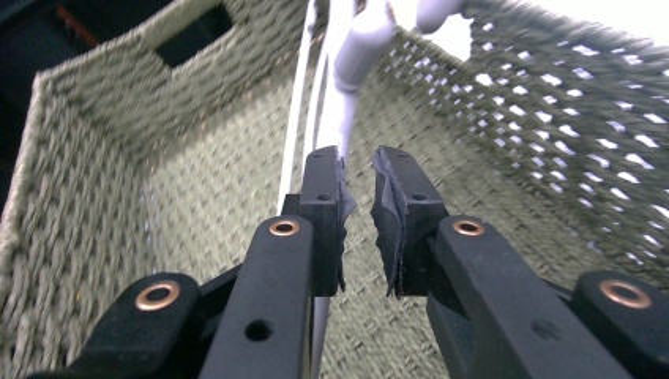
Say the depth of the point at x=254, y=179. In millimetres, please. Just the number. 292
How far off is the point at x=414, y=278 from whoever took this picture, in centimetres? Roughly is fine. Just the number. 9
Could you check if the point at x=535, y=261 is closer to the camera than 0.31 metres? yes
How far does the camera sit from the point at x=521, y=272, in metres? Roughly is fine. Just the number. 0.06
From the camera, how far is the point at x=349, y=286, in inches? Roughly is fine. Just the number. 8
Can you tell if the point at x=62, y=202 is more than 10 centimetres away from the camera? yes
